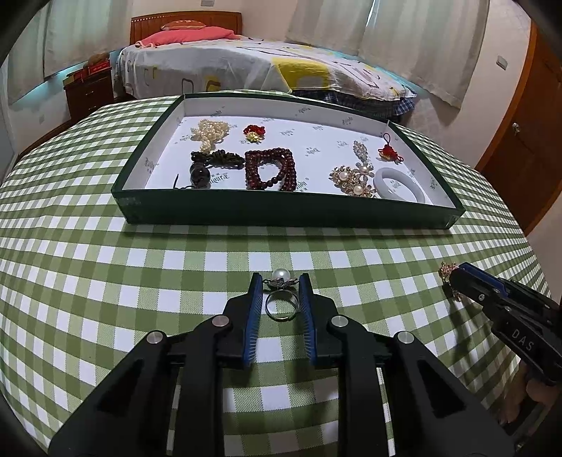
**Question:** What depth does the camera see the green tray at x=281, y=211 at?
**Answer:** 14.7 cm

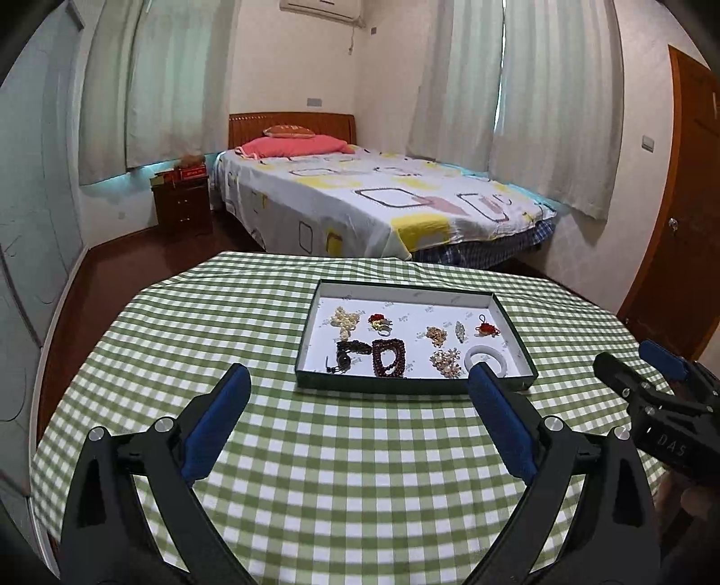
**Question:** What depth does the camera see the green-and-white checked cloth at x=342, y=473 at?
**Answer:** 23.8 cm

